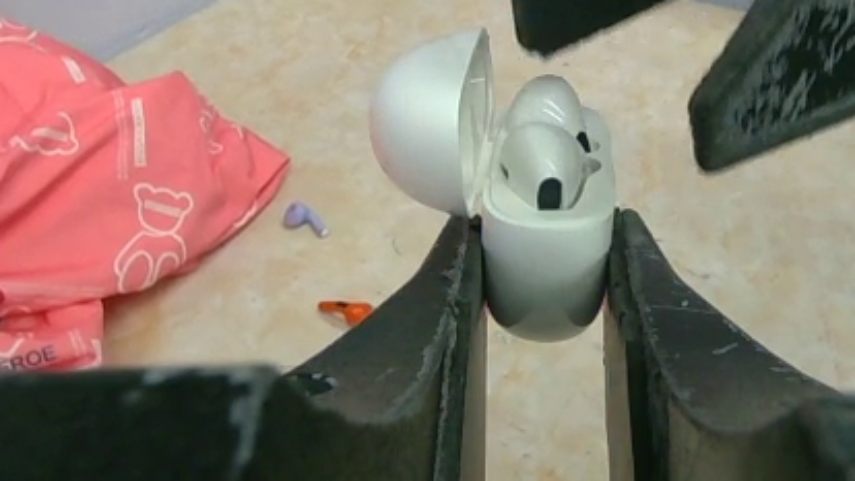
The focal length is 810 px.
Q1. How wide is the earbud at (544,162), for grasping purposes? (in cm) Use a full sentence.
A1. Width-wise, the earbud at (544,162) comes in at 1.3 centimetres.

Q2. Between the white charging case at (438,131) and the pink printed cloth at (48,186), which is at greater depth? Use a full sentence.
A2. Of the white charging case at (438,131) and the pink printed cloth at (48,186), the more distant from the viewpoint is the pink printed cloth.

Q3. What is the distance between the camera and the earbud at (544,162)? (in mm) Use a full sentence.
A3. The earbud at (544,162) appears at a camera distance of 122 millimetres.

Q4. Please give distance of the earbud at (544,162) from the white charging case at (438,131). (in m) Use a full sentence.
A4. The distance separating the earbud at (544,162) and the white charging case at (438,131) is roughly 0.017 metres.

